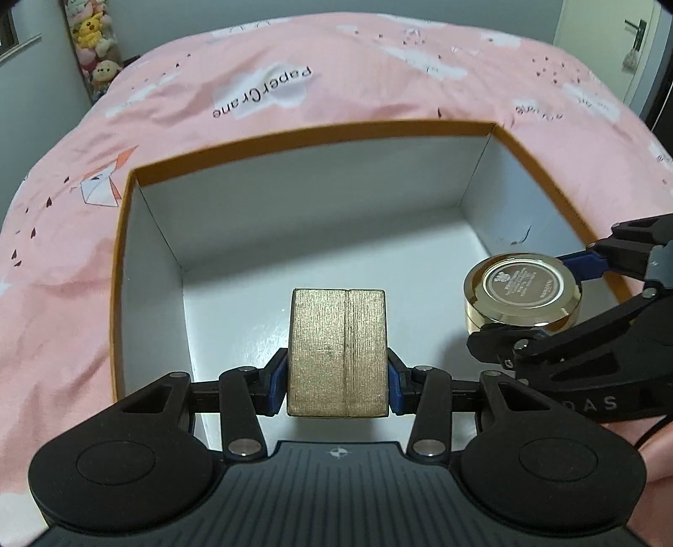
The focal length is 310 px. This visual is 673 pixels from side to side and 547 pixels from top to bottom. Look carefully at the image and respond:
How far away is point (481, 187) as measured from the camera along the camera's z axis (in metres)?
0.273

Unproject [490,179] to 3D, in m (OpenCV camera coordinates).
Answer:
(0.142, -0.095, 0.259)

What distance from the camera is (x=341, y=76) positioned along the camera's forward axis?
398 mm

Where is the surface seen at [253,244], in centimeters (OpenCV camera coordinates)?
(-7.3, -3.1, 26.3)

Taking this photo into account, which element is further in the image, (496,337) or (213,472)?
(496,337)

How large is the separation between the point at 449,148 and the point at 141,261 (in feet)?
0.809

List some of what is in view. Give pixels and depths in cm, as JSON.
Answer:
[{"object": "pink bed cover", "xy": [295, 76], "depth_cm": 40.8}, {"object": "gold block", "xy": [337, 354], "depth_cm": 12.4}, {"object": "open box", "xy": [126, 236], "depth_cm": 14.8}]

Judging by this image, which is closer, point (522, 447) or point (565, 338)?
point (522, 447)

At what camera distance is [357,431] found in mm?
198

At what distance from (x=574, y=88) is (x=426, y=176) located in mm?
806

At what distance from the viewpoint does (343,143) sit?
204 mm

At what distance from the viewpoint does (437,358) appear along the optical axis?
0.235 meters

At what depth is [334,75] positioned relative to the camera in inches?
15.71

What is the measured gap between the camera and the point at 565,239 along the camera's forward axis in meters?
0.193

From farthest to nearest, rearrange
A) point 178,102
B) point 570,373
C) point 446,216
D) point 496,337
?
1. point 178,102
2. point 446,216
3. point 496,337
4. point 570,373

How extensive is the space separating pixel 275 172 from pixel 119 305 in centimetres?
13.5

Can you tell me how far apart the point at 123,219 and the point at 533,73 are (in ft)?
3.235

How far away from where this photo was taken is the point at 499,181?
248 millimetres
